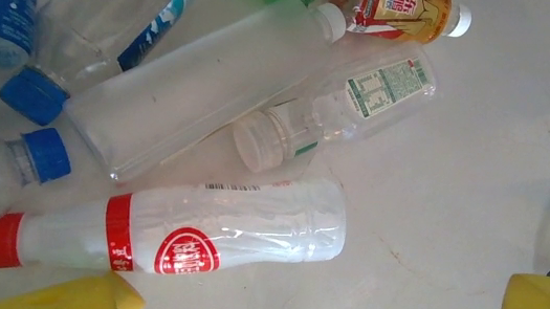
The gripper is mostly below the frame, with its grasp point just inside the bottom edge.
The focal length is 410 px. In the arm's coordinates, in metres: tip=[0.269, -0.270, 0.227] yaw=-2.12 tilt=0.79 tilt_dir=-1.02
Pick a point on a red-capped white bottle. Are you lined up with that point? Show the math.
Red-capped white bottle: pixel (209, 227)
Going straight down, the gripper lands at: (192, 267)
Error right in the picture: about 0.007 m
Error up in the picture: about 0.022 m
Picture right, in the arm's axes = (cos(yaw), sin(yaw)) = (cos(-2.12), sin(-2.12)) = (-0.522, -0.853)
Picture up, in the arm's axes = (-sin(yaw), cos(yaw)) = (0.853, -0.522)
Move = error right * picture right + error up * picture up = 0.007 * (-0.522, -0.853) + 0.022 * (0.853, -0.522) = (0.015, -0.017) m
New position = tip + move = (0.269, -0.270) + (0.015, -0.017) = (0.284, -0.287) m
Length of the move = sqrt(0.015^2 + (-0.017)^2) = 0.023 m
Lined up (within 0.02 m)? 0.023 >= 0.02, so no
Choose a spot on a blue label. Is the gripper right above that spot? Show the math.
Blue label: pixel (148, 39)
Going straight down, the gripper lands at: (192, 267)
Error right in the picture: about -0.033 m
Error up in the picture: about 0.139 m
Picture right, in the arm's axes = (cos(yaw), sin(yaw)) = (cos(-2.12), sin(-2.12)) = (-0.522, -0.853)
Picture up, in the arm's axes = (-sin(yaw), cos(yaw)) = (0.853, -0.522)
Move = error right * picture right + error up * picture up = -0.033 * (-0.522, -0.853) + 0.139 * (0.853, -0.522) = (0.136, -0.044) m
New position = tip + move = (0.269, -0.270) + (0.136, -0.044) = (0.405, -0.314) m
Length of the move = sqrt(0.136^2 + (-0.044)^2) = 0.143 m
Lined up (within 0.02 m)? 0.143 >= 0.02, so no
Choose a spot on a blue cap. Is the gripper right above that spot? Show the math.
Blue cap: pixel (29, 91)
Going straight down, the gripper lands at: (192, 267)
Error right in the picture: about -0.093 m
Error up in the picture: about 0.096 m
Picture right, in the arm's axes = (cos(yaw), sin(yaw)) = (cos(-2.12), sin(-2.12)) = (-0.522, -0.853)
Picture up, in the arm's axes = (-sin(yaw), cos(yaw)) = (0.853, -0.522)
Move = error right * picture right + error up * picture up = -0.093 * (-0.522, -0.853) + 0.096 * (0.853, -0.522) = (0.130, 0.029) m
New position = tip + move = (0.269, -0.270) + (0.130, 0.029) = (0.399, -0.241) m
Length of the move = sqrt(0.130^2 + 0.029^2) = 0.133 m
Lined up (within 0.02 m)? 0.133 >= 0.02, so no
